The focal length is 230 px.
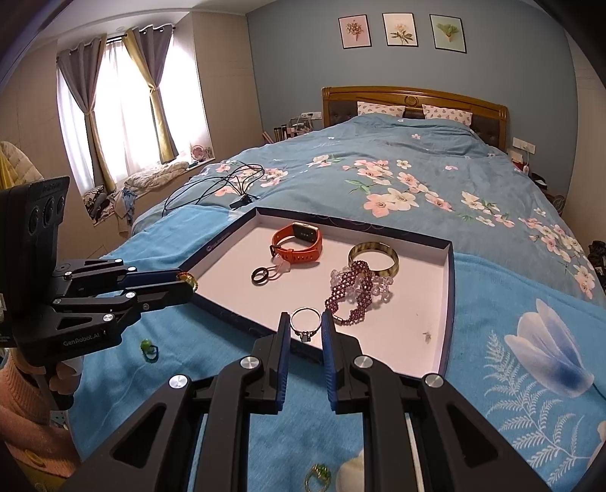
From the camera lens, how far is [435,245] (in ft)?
0.846

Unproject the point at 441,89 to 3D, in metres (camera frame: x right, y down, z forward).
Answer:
(1.208, -1.525, 1.350)

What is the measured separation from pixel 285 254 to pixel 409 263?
15.5 cm

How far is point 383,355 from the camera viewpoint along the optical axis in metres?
0.182

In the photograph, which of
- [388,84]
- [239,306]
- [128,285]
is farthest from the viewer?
[388,84]

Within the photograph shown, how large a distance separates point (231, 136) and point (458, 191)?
2464mm

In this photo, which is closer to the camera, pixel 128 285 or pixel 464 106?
pixel 128 285

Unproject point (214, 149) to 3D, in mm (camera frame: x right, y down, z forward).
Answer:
(-982, -1224, 2188)

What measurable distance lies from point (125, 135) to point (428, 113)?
111.38 inches

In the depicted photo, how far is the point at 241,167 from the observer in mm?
1042

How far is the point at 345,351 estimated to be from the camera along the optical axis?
0.290 feet

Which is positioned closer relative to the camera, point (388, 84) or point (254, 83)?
point (388, 84)

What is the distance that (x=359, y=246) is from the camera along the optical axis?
293 millimetres

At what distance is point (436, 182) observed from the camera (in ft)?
2.273

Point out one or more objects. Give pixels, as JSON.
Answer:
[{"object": "thin silver ring", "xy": [305, 321]}, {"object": "green stone", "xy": [322, 475]}]

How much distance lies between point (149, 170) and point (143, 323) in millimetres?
2368

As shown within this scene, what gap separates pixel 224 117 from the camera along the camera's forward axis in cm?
211.3

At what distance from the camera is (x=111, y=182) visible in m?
1.556
